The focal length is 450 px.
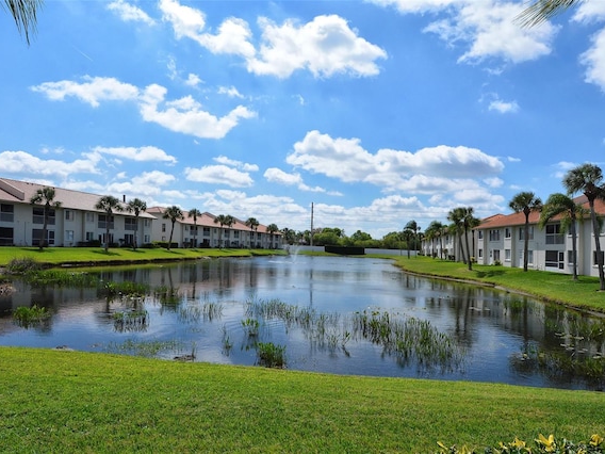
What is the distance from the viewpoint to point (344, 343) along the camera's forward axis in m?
16.8

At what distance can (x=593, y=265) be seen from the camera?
125ft

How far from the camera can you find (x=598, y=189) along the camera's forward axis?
99.0 ft

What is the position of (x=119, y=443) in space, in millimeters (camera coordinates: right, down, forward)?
(-2351, 2793, 5811)

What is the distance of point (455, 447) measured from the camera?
520 centimetres

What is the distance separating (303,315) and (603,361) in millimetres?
12479

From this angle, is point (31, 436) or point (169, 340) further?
point (169, 340)

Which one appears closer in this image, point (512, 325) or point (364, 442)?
point (364, 442)

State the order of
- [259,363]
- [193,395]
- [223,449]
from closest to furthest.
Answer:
1. [223,449]
2. [193,395]
3. [259,363]

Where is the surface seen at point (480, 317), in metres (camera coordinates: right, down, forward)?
(9.59, 4.84, 23.88)

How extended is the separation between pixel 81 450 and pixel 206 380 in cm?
323

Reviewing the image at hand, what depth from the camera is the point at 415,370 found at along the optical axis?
44.1 feet

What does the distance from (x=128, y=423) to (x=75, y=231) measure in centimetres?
6826

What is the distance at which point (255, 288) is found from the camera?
115ft

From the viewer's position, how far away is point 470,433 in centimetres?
639

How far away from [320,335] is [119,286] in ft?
56.1

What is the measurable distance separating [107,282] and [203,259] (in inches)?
1747

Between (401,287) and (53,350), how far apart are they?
31.5 m

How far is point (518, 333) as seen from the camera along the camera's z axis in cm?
1958

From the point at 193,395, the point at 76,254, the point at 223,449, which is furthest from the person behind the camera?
the point at 76,254

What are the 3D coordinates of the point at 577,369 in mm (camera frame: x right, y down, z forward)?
(8574, 4431, 13774)

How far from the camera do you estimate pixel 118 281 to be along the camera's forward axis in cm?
3443
